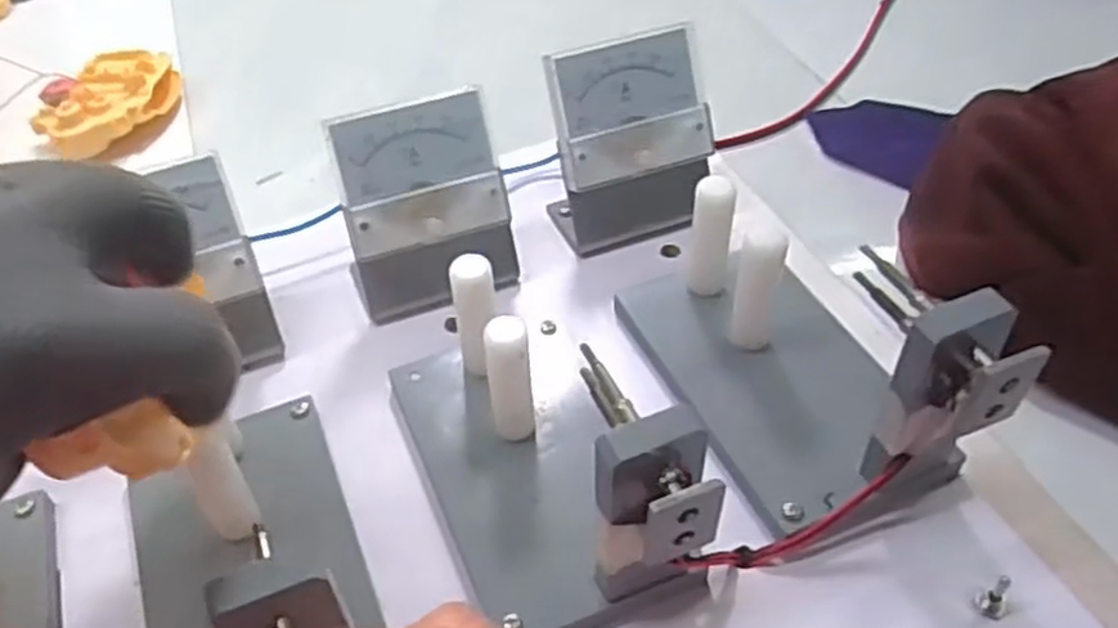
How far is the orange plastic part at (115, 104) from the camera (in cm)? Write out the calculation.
Edges: (42, 135), (171, 57)
Physical span ≈ 9.8 cm
Span in the image = √((171 − 42)² + (135 − 57)²) = 151 px
Focal length ≈ 920 px
Distance from the camera = focal length × physical span ÷ span in the image = 920 × 9.8 ÷ 151 = 59.7 cm
